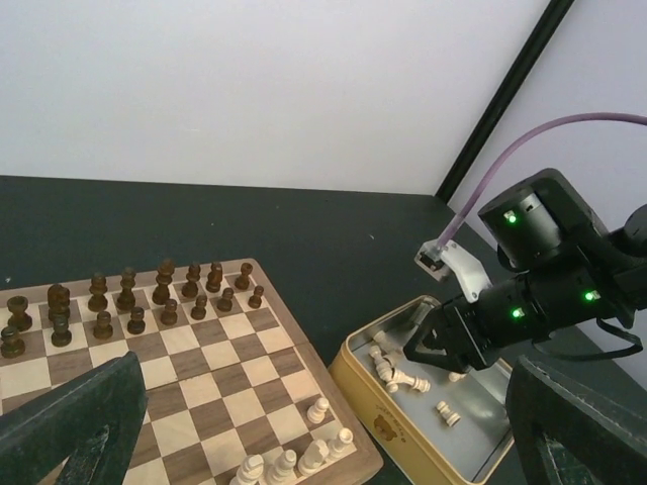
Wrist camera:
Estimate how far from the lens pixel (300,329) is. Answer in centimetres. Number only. 44.8
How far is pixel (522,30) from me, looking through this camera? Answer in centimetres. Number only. 78.6
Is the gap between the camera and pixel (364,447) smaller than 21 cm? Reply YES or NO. NO
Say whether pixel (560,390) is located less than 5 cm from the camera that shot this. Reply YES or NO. NO
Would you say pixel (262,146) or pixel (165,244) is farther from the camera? pixel (262,146)
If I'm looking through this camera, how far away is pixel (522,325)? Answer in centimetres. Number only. 34.2
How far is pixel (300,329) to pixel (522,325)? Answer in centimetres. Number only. 22.7
